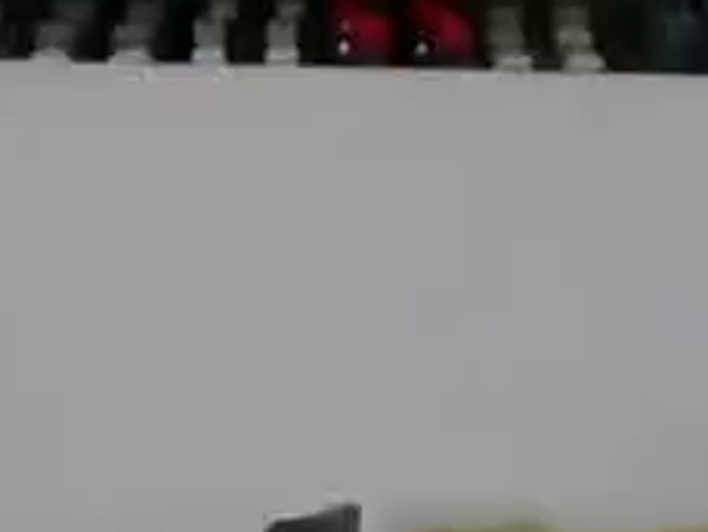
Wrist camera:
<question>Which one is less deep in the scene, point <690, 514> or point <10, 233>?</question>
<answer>point <690, 514></answer>
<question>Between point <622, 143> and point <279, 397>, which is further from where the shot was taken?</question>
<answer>point <622, 143></answer>
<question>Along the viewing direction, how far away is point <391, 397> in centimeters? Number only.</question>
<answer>27.4</answer>
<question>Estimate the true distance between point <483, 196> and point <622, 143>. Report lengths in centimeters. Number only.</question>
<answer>6.8</answer>
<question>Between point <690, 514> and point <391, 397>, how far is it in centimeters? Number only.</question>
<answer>8.4</answer>
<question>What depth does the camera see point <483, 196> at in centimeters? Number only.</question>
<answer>35.8</answer>
